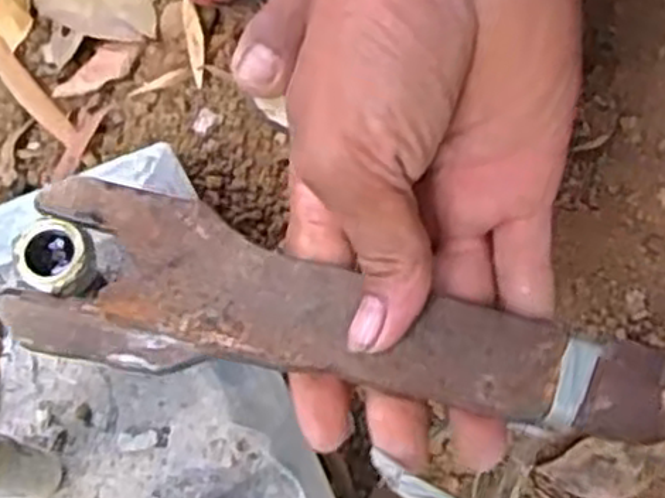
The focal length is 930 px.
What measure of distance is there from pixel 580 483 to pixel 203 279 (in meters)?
0.212

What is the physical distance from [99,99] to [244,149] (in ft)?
0.249

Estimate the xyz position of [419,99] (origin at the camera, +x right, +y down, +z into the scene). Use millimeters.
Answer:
(23, -39, 242)

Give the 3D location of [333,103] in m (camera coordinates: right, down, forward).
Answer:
(0.000, -0.038, 0.246)

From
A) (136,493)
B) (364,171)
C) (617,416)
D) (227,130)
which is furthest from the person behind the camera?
(227,130)

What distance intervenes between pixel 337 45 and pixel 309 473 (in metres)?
0.168

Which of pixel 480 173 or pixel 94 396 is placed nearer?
pixel 480 173

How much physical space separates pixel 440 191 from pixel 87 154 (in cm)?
20.3

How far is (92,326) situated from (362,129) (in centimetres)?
10.5

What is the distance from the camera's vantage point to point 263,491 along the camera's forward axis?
0.339 m

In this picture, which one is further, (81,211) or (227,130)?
(227,130)

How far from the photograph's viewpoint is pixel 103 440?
1.126 feet

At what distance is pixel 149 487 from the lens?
1.112 feet

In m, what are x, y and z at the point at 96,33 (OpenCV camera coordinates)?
(-0.114, -0.105, 0.452)

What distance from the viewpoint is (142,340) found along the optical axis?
280mm

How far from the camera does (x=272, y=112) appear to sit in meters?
0.428

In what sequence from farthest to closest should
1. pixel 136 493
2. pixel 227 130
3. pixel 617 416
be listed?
pixel 227 130 > pixel 136 493 > pixel 617 416

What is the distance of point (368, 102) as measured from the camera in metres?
0.242

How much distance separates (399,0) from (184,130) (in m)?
0.212

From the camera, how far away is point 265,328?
0.933 feet

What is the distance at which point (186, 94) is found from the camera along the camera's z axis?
0.438m

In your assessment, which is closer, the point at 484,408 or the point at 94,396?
the point at 484,408

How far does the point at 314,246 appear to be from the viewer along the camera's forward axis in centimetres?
29.7
